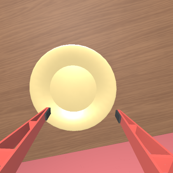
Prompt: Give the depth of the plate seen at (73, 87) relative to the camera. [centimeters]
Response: 22.9 cm

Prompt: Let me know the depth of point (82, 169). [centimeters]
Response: 57.6 cm

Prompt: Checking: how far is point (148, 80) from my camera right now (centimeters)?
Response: 23.1 cm

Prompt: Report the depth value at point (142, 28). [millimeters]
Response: 217 mm

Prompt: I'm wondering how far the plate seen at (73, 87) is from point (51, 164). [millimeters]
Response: 717 mm

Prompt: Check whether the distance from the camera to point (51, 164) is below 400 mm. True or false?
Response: false

